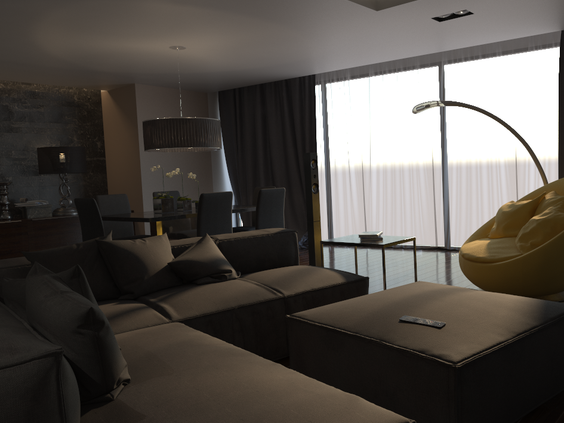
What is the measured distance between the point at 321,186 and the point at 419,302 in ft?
18.5

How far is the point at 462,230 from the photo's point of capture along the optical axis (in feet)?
21.7

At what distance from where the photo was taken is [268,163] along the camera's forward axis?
8.45m

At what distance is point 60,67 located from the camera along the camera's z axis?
6640mm

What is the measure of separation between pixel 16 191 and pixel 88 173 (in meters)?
1.01

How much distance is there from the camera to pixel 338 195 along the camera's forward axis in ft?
25.5

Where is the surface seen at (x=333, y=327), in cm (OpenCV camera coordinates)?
(24, 53, 238)

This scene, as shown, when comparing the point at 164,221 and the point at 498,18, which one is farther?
the point at 164,221

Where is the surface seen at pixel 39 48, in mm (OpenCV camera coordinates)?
(-2447, -1670, 5684)

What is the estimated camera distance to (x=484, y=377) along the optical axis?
1896 millimetres

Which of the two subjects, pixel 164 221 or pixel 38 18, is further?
pixel 164 221

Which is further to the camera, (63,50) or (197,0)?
(63,50)

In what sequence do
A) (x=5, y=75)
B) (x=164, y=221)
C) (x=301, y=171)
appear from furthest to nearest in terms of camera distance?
(x=301, y=171), (x=5, y=75), (x=164, y=221)

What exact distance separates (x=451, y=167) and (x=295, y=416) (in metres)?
5.72

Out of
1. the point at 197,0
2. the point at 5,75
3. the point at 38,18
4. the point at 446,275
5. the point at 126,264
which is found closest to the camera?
the point at 126,264

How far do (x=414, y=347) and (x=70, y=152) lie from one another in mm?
6579

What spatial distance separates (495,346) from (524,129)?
4.84m

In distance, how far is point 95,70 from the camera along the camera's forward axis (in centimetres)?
681

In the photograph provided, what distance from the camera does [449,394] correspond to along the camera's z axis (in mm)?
1849

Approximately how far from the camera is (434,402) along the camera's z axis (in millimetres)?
1889

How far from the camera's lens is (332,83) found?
7.68 meters

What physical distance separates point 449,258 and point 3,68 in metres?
5.75

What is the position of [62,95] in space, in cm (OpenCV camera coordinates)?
(-315, -168, 805)
